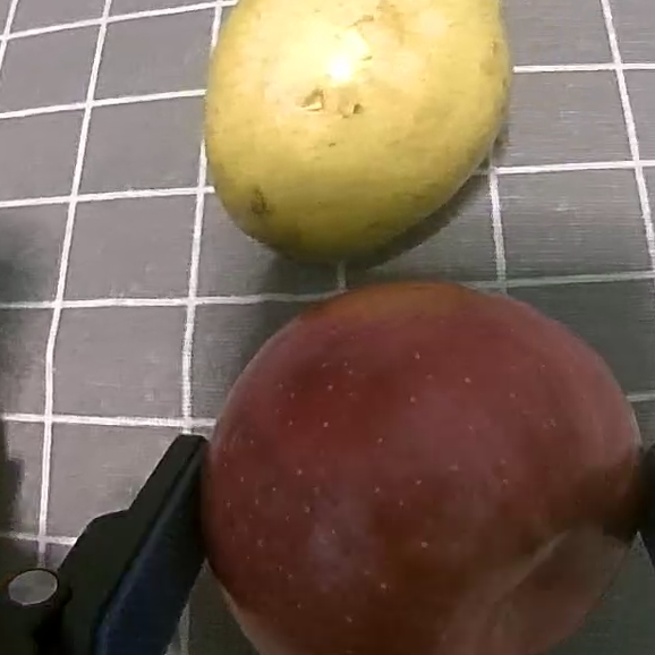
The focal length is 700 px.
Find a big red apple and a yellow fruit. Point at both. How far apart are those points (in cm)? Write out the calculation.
Big red apple: pixel (423, 467), depth: about 7.9 cm
Yellow fruit: pixel (359, 68), depth: about 13.0 cm
Offset across the image: about 6.3 cm
Depth offset = 13.0 - 7.9 = 5.1 cm
Distance = sqrt(offset across the image^2 + depth offset^2) = sqrt(6.3^2 + 5.1^2) = 8.1 cm
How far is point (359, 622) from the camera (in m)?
0.077
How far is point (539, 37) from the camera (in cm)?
20.1
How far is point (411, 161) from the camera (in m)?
0.141
